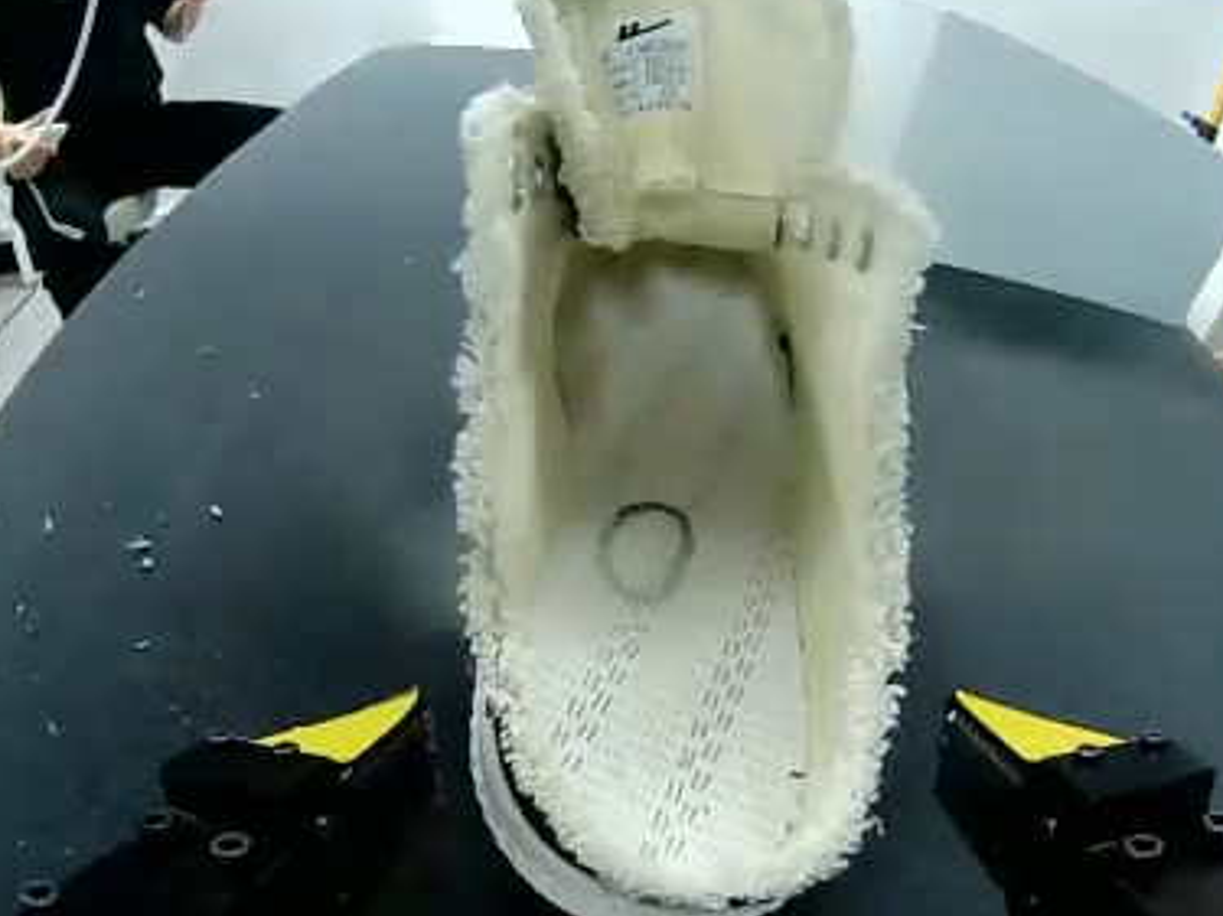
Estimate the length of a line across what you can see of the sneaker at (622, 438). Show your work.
Actual size ~ 7.7 cm
Opposite edges: (459, 434), (908, 447)
Apparent size = sqrt((908 - 459)**2 + (447 - 434)**2) = 449 px
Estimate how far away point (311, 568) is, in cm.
15.1
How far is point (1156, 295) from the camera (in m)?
0.399
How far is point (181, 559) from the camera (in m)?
0.141
